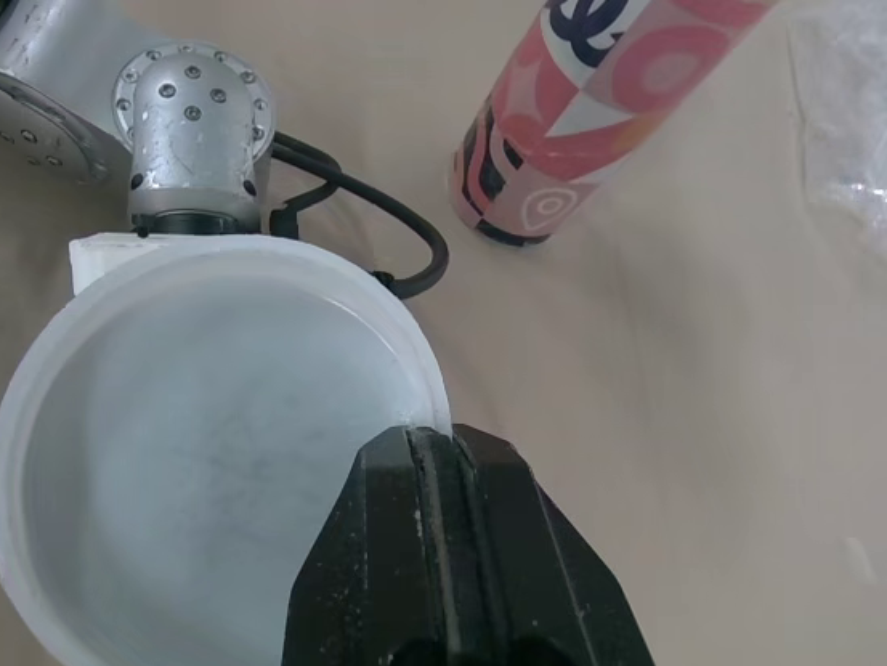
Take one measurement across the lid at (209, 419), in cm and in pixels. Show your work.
Actual span ≈ 6.5 cm
Endpoints: (61, 663), (315, 246)
Span in pixels = sqrt((315 - 61)^2 + (663 - 246)^2) = 488 px
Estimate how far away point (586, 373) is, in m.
0.292
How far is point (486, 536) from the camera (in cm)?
6.5
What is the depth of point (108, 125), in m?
0.211
